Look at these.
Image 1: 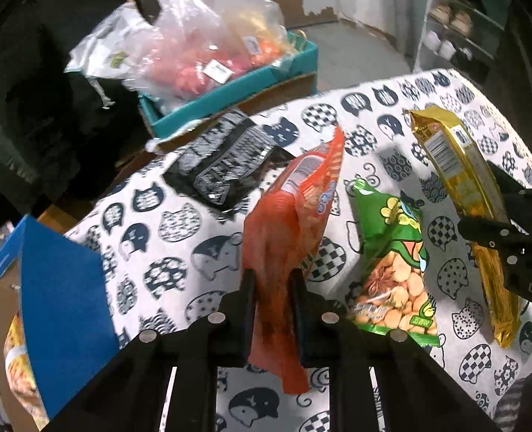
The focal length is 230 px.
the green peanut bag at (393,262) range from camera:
0.120 meters.
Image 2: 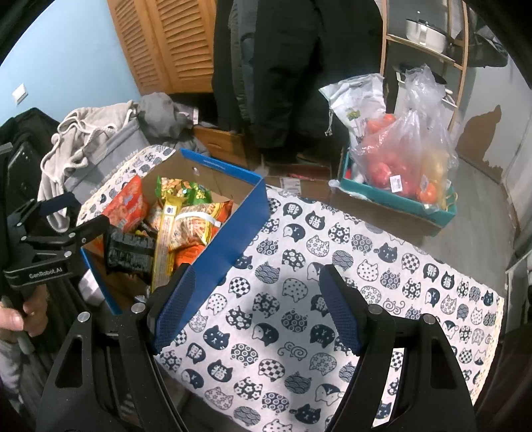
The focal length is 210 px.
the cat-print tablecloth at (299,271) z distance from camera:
0.329 meters.
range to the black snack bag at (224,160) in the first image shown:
0.191 meters.
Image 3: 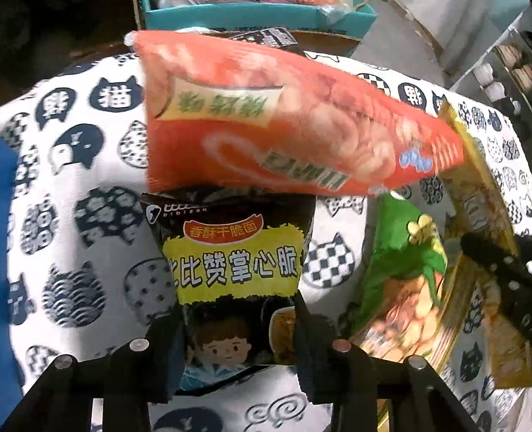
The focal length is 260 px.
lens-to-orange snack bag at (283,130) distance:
0.085 meters.
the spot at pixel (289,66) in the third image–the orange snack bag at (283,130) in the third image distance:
0.022 meters.
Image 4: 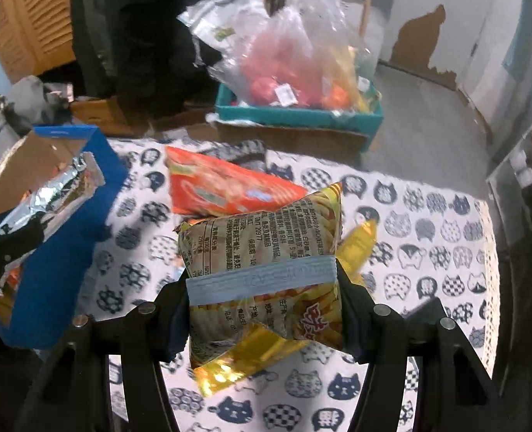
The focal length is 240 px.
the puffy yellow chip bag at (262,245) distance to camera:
0.087 meters.
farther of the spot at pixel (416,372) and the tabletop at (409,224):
The tabletop at (409,224).
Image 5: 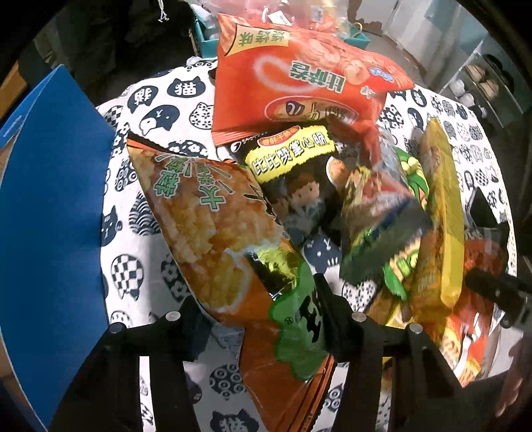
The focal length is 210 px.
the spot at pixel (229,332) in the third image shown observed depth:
0.094 meters.
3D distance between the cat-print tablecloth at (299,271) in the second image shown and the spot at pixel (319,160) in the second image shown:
0.616 meters.
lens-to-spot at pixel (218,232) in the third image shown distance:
0.103 meters.
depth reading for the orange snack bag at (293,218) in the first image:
0.114 meters.
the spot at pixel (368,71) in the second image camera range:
0.421 meters.
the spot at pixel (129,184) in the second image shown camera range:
0.315 meters.
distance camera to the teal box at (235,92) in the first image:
0.338 meters.
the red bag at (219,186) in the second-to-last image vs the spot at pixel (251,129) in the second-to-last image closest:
The red bag at (219,186) in the second-to-last image.
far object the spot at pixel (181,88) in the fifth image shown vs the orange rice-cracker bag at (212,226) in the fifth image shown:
The spot at pixel (181,88) in the fifth image shown.
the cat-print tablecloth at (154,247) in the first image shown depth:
0.190 meters.
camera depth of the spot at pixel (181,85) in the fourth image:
0.620 meters.
